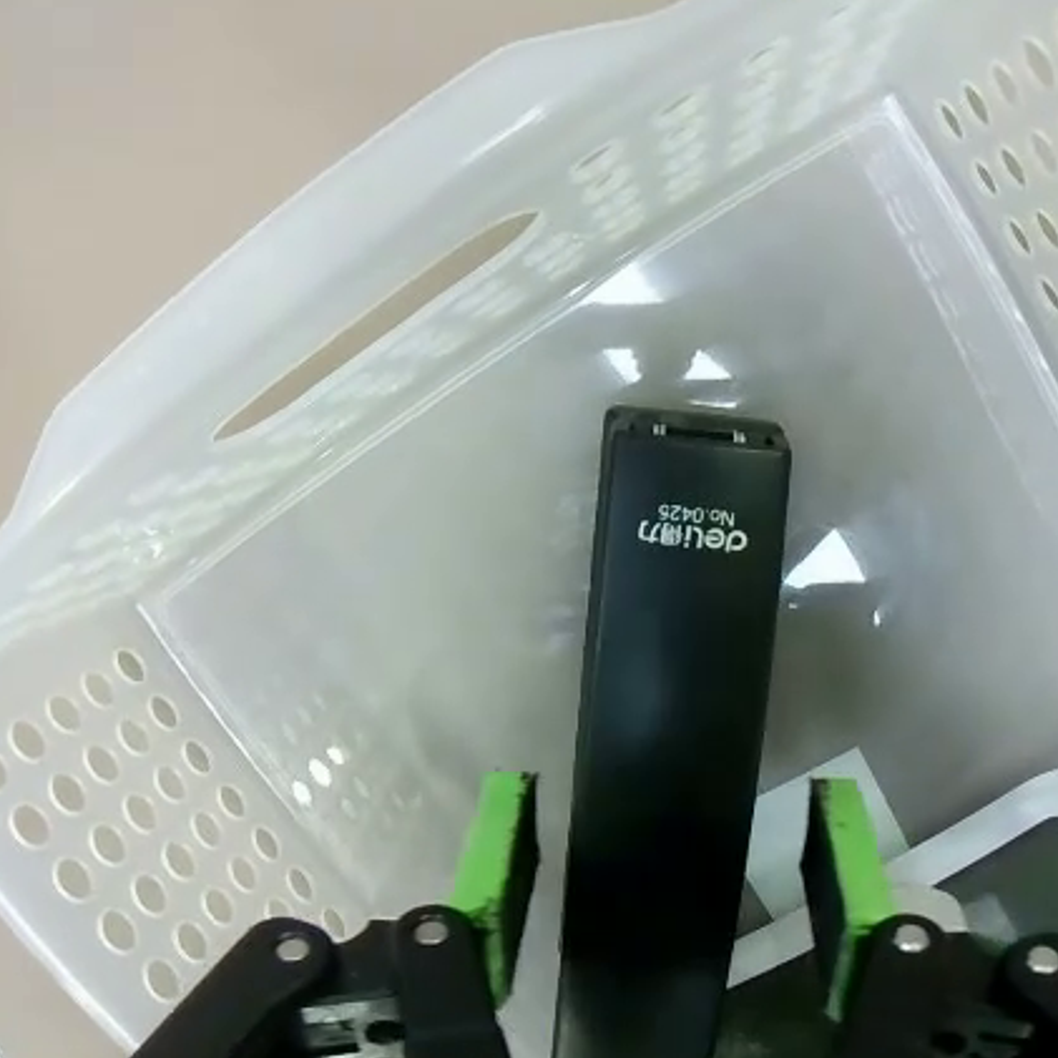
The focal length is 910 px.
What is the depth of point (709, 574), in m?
0.140
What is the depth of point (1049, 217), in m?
0.128
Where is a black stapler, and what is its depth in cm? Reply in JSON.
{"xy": [664, 730], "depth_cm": 14.3}
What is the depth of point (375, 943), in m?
0.104
